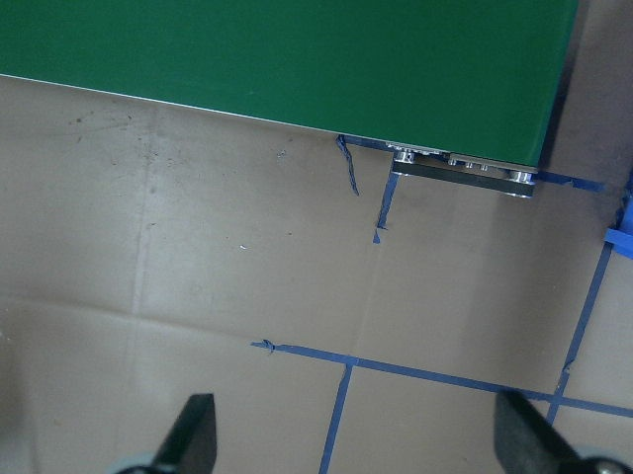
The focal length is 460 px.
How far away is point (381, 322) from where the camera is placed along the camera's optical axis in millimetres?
506

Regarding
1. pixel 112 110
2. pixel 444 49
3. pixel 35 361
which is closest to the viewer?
pixel 444 49

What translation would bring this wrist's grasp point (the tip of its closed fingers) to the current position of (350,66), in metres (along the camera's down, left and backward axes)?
(-0.202, -0.015, -0.229)

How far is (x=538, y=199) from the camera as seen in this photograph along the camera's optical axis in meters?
0.47

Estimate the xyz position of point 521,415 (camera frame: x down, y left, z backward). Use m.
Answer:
(0.049, -0.056, -0.127)

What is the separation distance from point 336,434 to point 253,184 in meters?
0.30

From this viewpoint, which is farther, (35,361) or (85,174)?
(35,361)

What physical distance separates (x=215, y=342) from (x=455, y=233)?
289mm

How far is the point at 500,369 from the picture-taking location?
512 mm

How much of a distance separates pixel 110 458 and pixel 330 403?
275 millimetres

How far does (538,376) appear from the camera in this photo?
0.51 meters

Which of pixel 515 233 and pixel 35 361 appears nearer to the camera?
pixel 515 233

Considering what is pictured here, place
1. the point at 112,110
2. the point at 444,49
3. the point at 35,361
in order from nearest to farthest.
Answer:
1. the point at 444,49
2. the point at 112,110
3. the point at 35,361

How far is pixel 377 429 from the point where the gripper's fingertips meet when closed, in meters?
0.41

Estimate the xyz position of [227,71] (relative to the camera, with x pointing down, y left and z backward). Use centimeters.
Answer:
(-14.2, 7.7, -39.3)

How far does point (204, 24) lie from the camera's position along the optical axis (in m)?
0.39

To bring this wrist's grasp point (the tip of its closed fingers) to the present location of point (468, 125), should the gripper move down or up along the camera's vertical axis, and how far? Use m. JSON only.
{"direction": "up", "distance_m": 0.153}

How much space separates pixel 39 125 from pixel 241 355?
325 millimetres

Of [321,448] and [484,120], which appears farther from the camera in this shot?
[321,448]

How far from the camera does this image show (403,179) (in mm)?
475

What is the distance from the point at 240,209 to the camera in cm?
48.6

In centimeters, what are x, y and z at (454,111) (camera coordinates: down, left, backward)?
(-10.8, -11.6, -39.3)

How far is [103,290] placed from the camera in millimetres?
508

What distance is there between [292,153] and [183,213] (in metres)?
0.13

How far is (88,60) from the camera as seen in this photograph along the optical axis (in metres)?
0.40

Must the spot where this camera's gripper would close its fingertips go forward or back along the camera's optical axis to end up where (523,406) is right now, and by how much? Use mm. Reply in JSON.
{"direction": "back", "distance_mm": 29}

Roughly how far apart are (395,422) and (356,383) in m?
0.07
